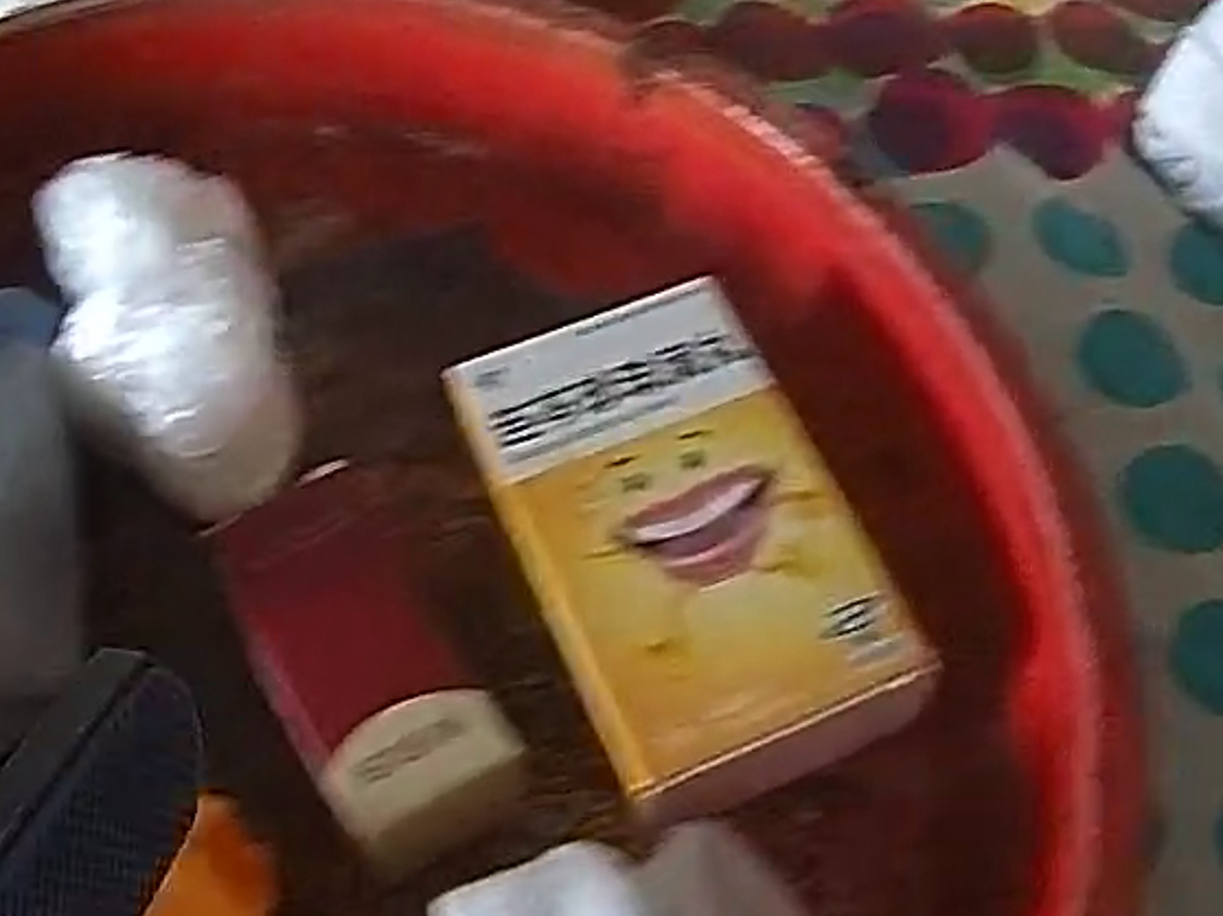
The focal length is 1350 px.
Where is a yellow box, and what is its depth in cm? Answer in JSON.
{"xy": [739, 643], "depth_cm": 20.5}
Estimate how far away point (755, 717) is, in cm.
19.6
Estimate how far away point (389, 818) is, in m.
0.183
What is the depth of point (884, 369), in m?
0.259
